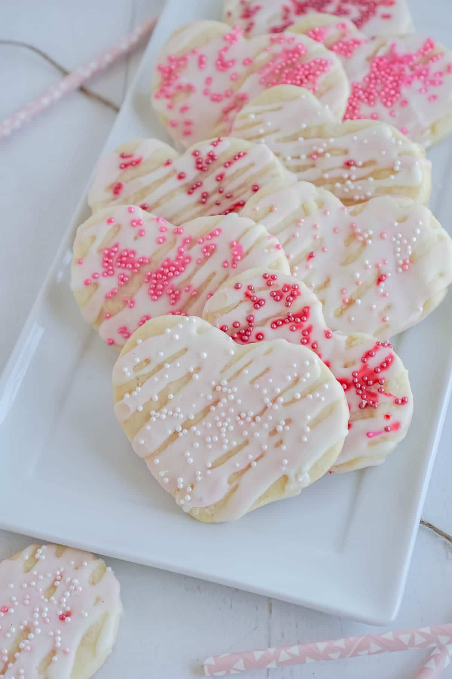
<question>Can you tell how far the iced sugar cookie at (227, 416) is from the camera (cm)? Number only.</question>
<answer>33</answer>
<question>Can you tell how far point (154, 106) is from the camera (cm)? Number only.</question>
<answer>40</answer>
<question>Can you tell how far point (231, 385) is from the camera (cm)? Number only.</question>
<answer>33</answer>
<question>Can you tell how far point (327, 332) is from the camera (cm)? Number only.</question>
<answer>33</answer>
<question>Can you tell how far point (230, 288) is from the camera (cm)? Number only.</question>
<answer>34</answer>
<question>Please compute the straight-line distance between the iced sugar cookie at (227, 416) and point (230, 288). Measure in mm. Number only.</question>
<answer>39</answer>
